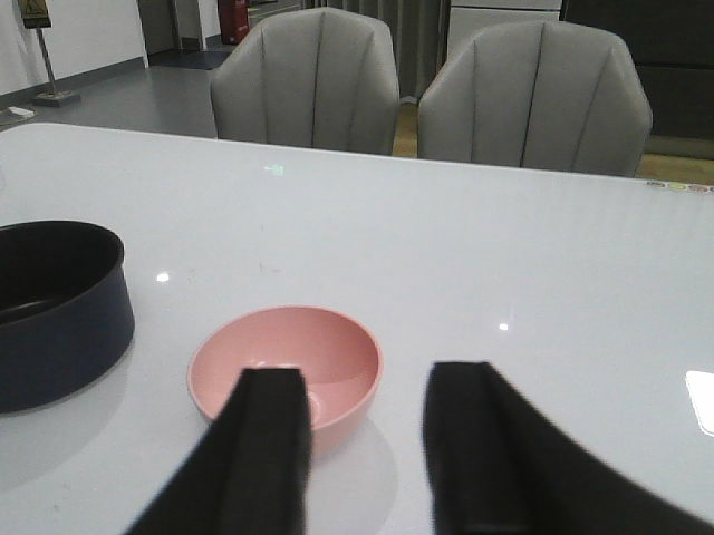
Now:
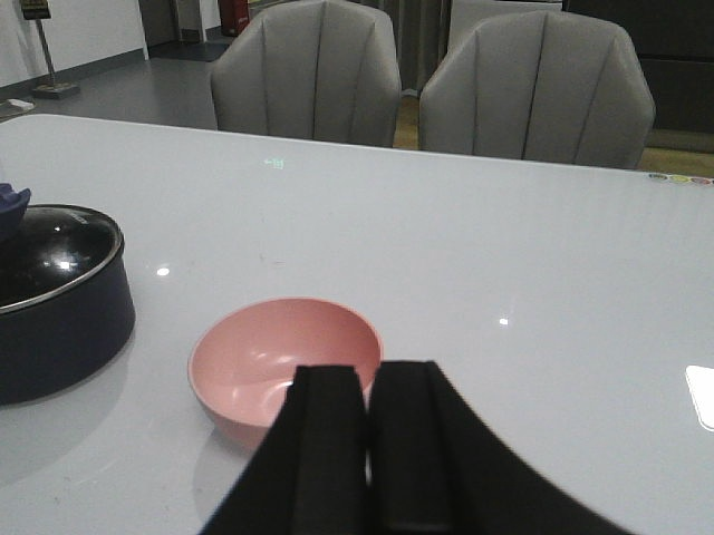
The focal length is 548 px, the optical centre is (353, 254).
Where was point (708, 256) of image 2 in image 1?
[707, 263]
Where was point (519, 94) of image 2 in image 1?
[517, 102]
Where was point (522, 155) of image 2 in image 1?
[521, 163]
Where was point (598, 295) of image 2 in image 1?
[597, 303]
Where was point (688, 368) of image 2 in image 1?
[688, 373]
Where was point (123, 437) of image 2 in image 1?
[122, 445]
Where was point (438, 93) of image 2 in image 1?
[437, 101]
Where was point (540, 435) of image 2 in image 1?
hidden
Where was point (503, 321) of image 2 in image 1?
[503, 327]
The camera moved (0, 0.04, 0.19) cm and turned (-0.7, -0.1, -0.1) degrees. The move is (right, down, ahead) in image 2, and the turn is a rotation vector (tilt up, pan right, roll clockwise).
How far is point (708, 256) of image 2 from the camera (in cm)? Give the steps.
Match in image 1: (707, 263)
Lens distortion: small
Without the rotation = (707, 263) rotated by (0.7, 0.1, 0.1) degrees = (708, 257)
Parallax in y = 257 − 256 = 1 px, too small to triangulate
Depth ≈ 61.7 cm
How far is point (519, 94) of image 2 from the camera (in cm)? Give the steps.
Match in image 1: (517, 102)
Lens distortion: small
Without the rotation = (517, 102) rotated by (0.7, 0.1, 0.1) degrees = (519, 95)
Parallax in y = 95 − 94 = 1 px, too small to triangulate
Depth ≈ 125.2 cm
